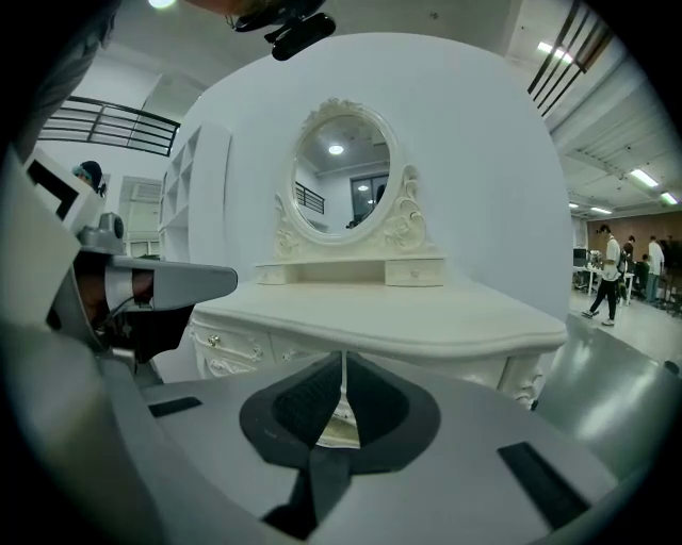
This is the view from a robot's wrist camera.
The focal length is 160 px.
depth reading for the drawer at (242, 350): 320 mm
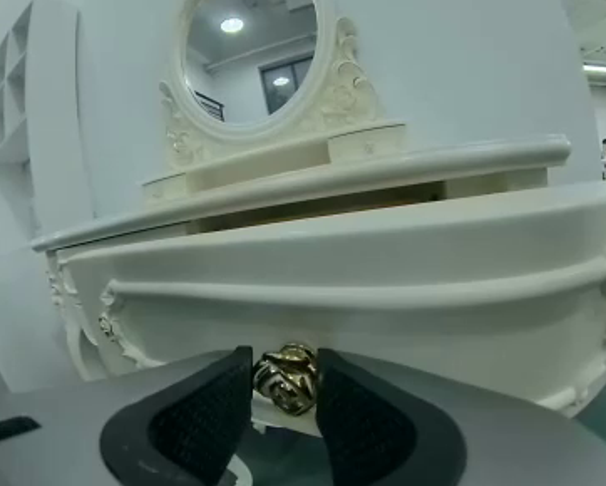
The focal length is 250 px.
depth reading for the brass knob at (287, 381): 97 mm
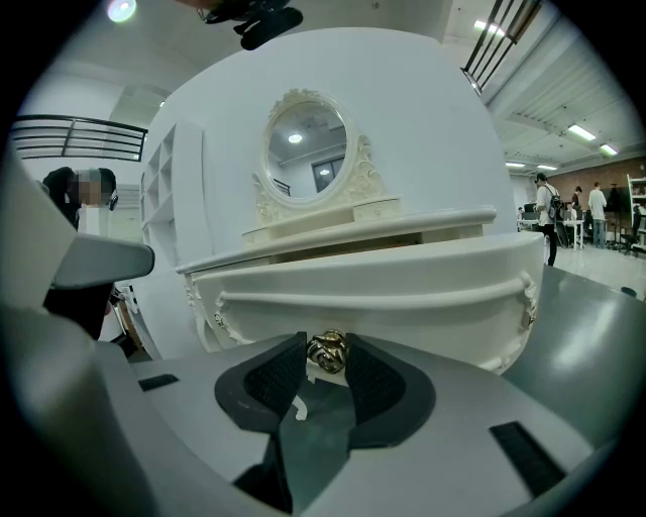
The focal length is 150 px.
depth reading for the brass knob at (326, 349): 95 mm
